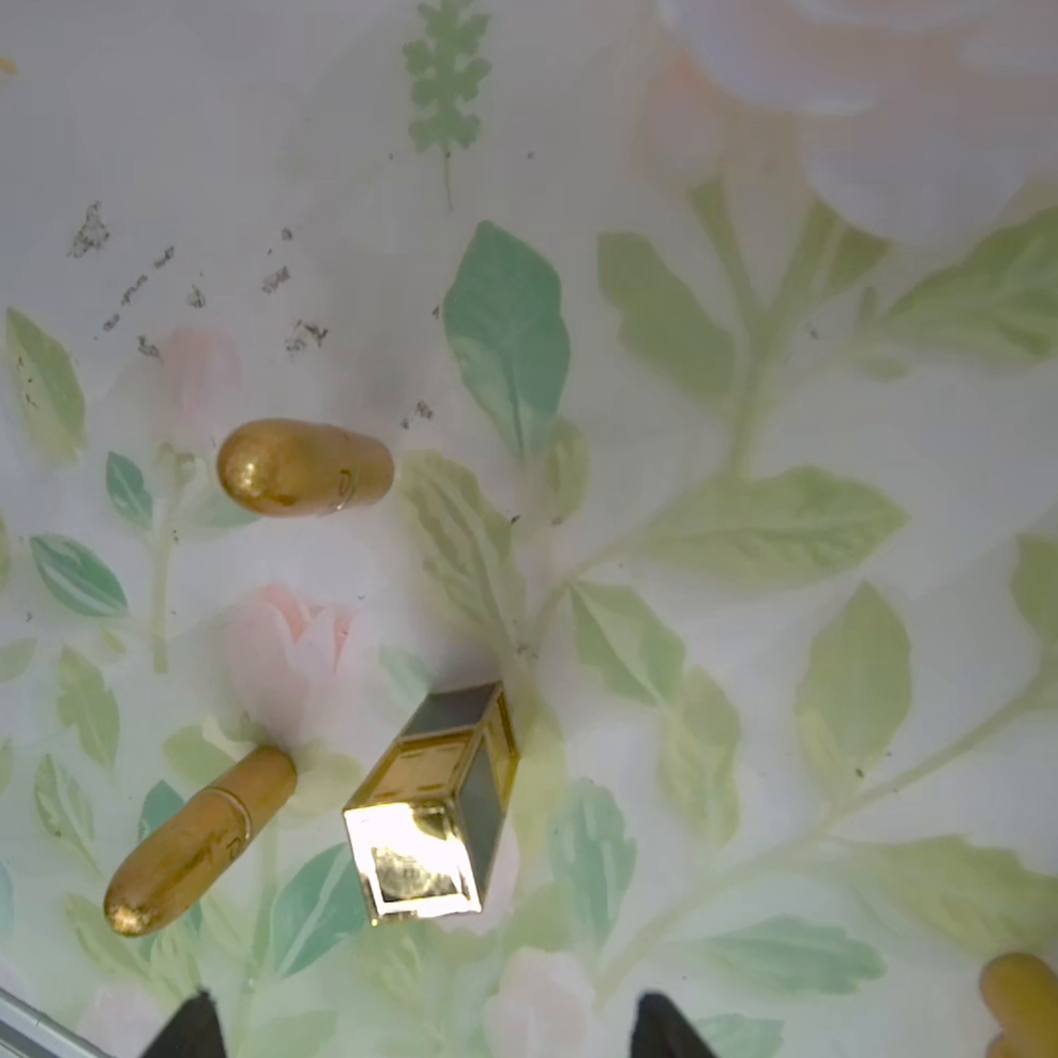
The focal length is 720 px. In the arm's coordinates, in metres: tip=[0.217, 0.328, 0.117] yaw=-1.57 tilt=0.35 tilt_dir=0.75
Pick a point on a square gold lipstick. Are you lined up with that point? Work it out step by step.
Square gold lipstick: at (433, 801)
Going straight down, the gripper lands at: (480, 861)
Gap right in the picture ~ -0.009 m
Gap up in the picture ~ 0.010 m
Picture right, in the arm's axes = (cos(yaw), sin(yaw)) = (cos(-1.57), sin(-1.57)) = (0.001, -1.000)
Picture up, in the arm's axes = (-sin(yaw), cos(yaw)) = (1.000, 0.001)
Move = gap right * picture right + gap up * picture up = -0.009 * (0.001, -1.000) + 0.010 * (1.000, 0.001) = (0.010, 0.009) m
Goal = tip + move = (0.217, 0.328) + (0.010, 0.009) = (0.227, 0.337) m
Distance to move = sqrt(0.010**2 + 0.009**2) = 0.013 m
Lined up (within 0.02 m)? 0.013 < 0.02, so yes
